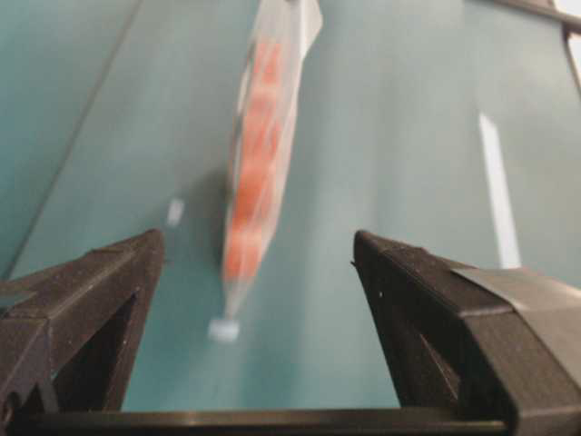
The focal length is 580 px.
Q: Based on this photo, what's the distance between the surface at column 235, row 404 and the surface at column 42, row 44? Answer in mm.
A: Around 326 mm.
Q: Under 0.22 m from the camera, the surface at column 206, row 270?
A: nope
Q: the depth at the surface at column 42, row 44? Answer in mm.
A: Approximately 463 mm.
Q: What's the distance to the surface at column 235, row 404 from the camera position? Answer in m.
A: The surface at column 235, row 404 sits about 0.323 m away.
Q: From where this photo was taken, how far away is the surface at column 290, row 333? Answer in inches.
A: Roughly 14.1 in.
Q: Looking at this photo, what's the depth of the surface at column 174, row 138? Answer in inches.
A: It's roughly 17.1 in from the lens.
